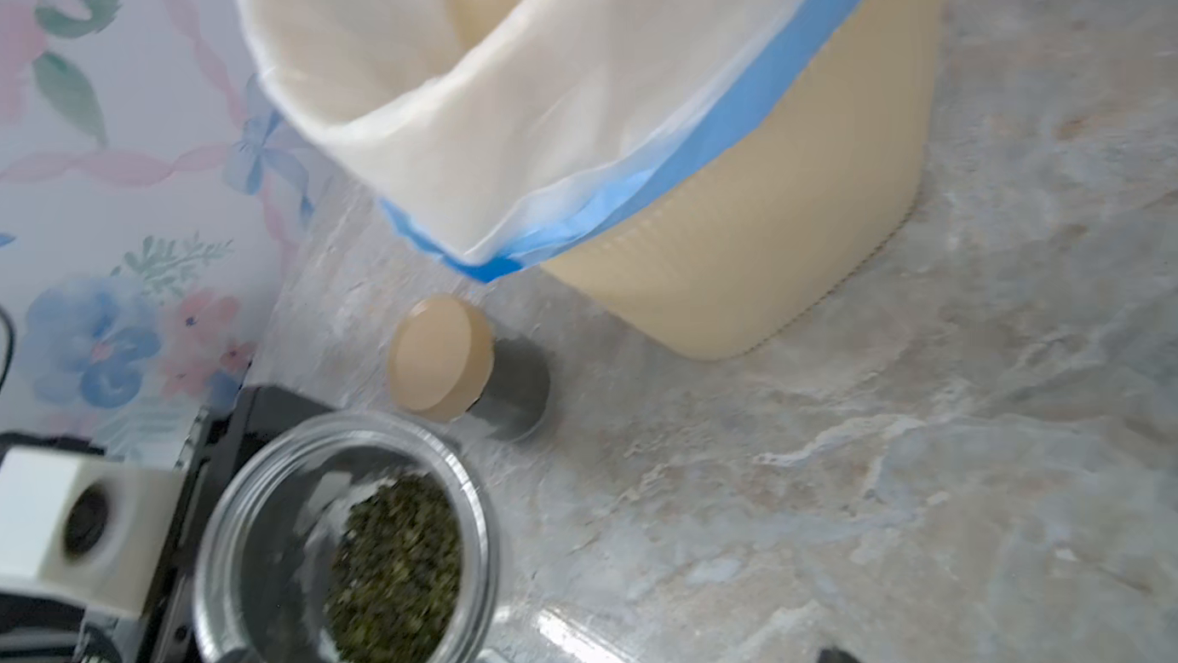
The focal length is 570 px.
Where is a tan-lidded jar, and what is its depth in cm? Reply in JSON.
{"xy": [464, 368], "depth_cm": 37.3}
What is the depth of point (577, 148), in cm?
16.6
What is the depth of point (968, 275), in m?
0.33
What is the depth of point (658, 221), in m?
0.23
